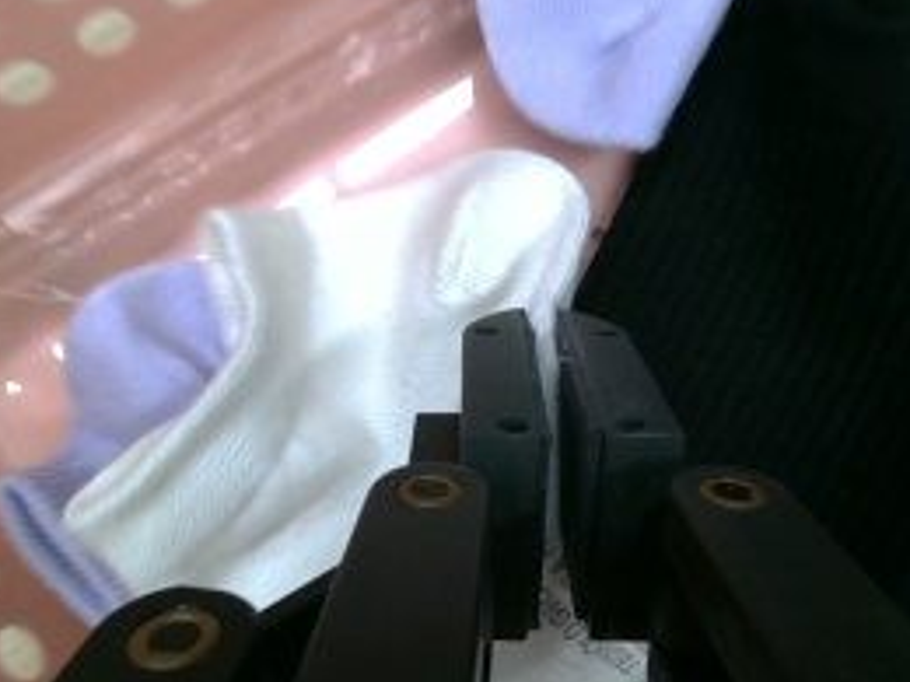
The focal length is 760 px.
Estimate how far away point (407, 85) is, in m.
0.14
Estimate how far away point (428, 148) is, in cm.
13.9
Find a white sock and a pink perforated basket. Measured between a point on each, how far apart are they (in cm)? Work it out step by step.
White sock: at (351, 281), depth ≈ 11.7 cm
Pink perforated basket: at (12, 106), depth ≈ 11.9 cm
Offset across the image ≈ 6.1 cm
Depth offset = 11.9 - 11.7 = 0.2 cm
Straight-line distance = sqrt(offset across the image^2 + depth offset^2) = sqrt(6.1^2 + 0.2^2) = 6.1 cm
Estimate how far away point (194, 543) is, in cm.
10.1
